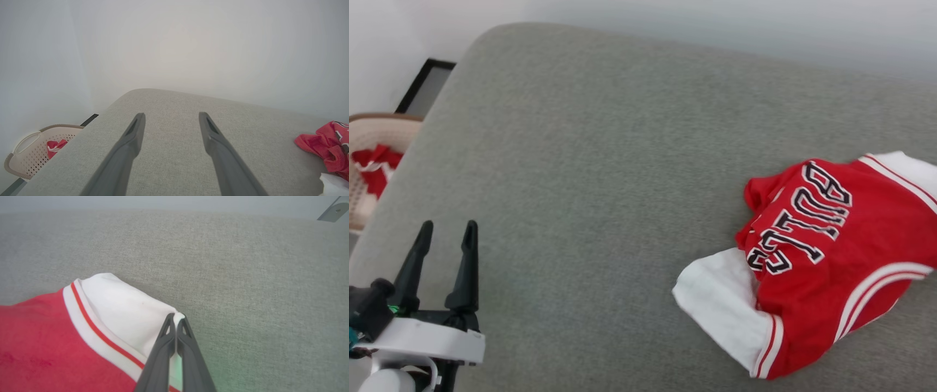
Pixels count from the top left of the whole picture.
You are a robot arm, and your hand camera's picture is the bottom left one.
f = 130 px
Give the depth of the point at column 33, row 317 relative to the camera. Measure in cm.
The range from the camera to the point at column 33, row 317 is 13.5 cm.
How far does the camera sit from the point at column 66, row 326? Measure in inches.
Measured from the camera, the point at column 66, row 326 is 5.0 in away.
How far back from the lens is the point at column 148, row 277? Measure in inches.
From where the picture was taken, the point at column 148, row 277 is about 6.2 in away.
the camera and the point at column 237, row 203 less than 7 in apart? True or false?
False.
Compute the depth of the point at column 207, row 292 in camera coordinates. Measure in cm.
Along the camera's viewing axis, the point at column 207, row 292 is 14.5 cm out.
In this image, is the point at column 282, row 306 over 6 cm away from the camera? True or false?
True.
